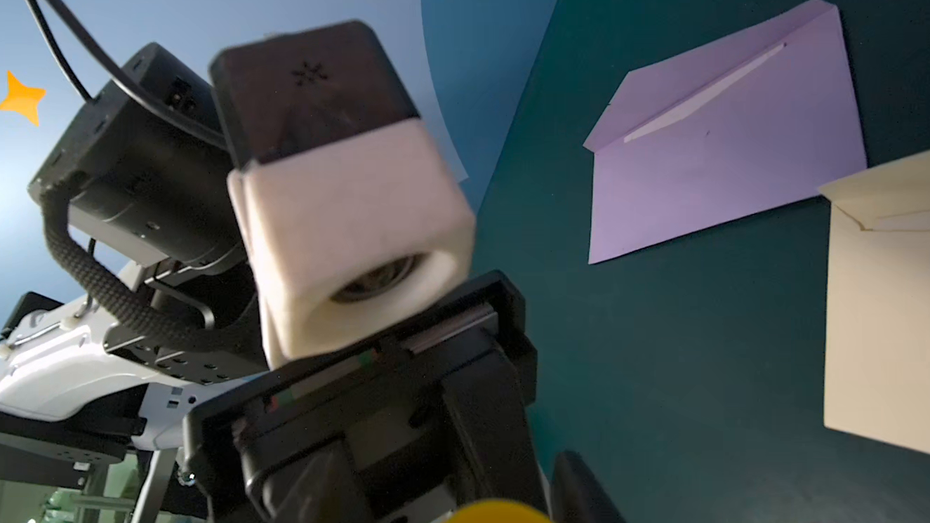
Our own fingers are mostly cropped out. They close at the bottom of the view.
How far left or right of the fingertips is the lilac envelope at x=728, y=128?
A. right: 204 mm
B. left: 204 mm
A.
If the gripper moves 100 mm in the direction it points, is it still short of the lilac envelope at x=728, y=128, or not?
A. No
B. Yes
B.
